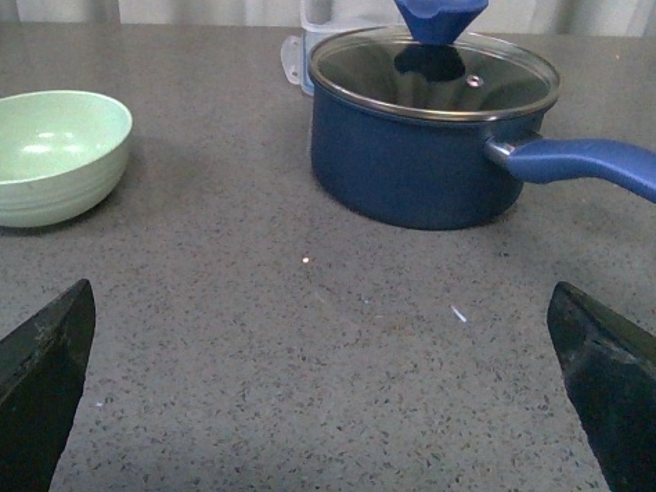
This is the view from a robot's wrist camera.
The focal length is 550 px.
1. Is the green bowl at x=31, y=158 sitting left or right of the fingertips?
left
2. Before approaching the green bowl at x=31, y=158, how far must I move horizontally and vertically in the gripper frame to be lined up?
left: 194 mm / down: 137 mm
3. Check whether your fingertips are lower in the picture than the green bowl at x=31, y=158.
yes
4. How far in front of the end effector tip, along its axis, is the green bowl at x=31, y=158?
approx. 302 mm
